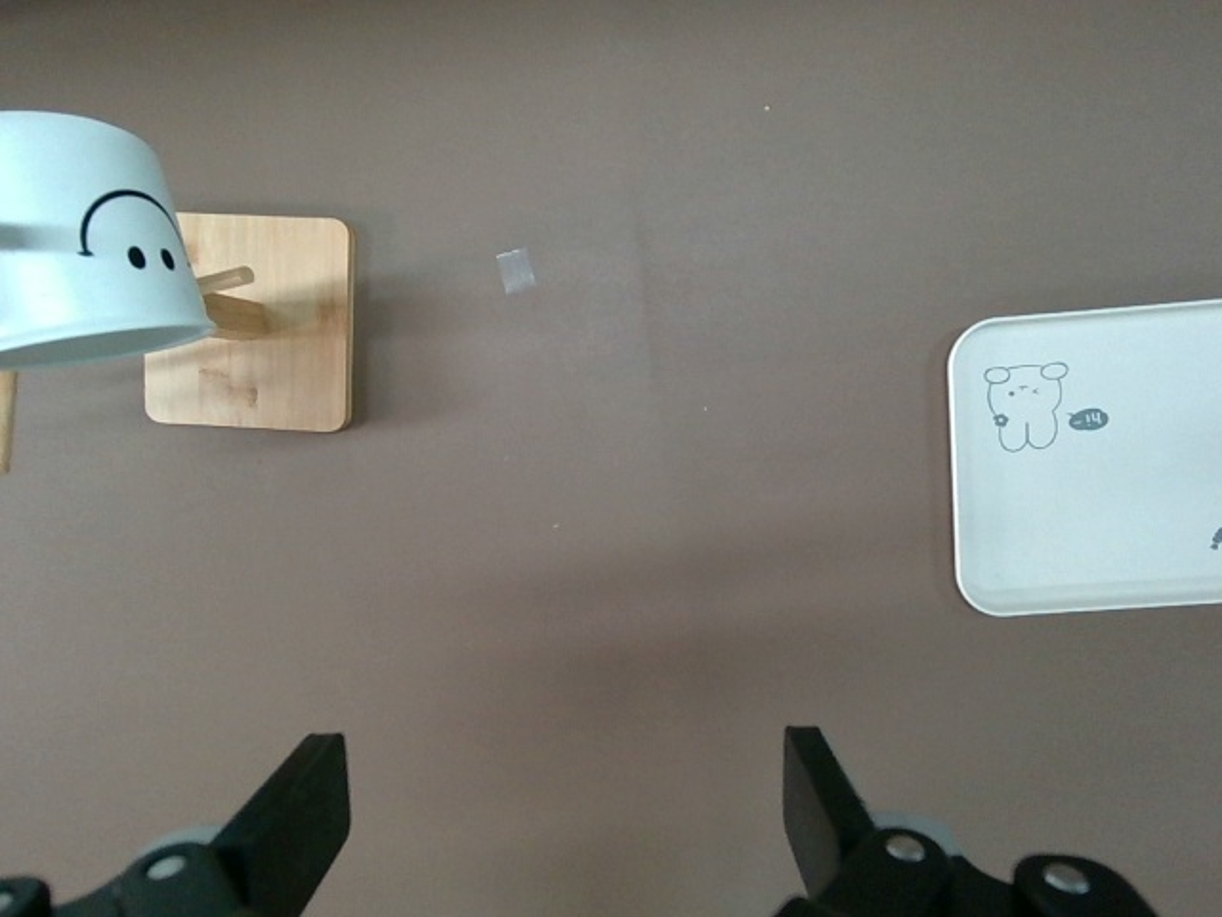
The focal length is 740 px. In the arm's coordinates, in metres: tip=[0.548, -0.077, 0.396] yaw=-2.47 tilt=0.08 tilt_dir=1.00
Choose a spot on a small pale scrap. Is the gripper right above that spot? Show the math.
Small pale scrap: pixel (516, 262)
Spot straight below the gripper: (643, 488)
Offset right in the image: about -0.091 m
Offset up in the image: about 0.171 m
Image right, in the arm's axes = (cos(yaw), sin(yaw)) = (cos(-2.47), sin(-2.47)) = (-0.783, -0.622)
Image up, in the arm's axes = (-sin(yaw), cos(yaw)) = (0.622, -0.783)
Move = offset right * image right + offset up * image up = -0.091 * (-0.783, -0.622) + 0.171 * (0.622, -0.783) = (0.178, -0.077) m
New position = tip + move = (0.548, -0.077) + (0.178, -0.077) = (0.726, -0.154) m
Distance to move = sqrt(0.178^2 + (-0.077)^2) = 0.194 m
Lined up (within 0.02 m)? 0.194 >= 0.02, so no
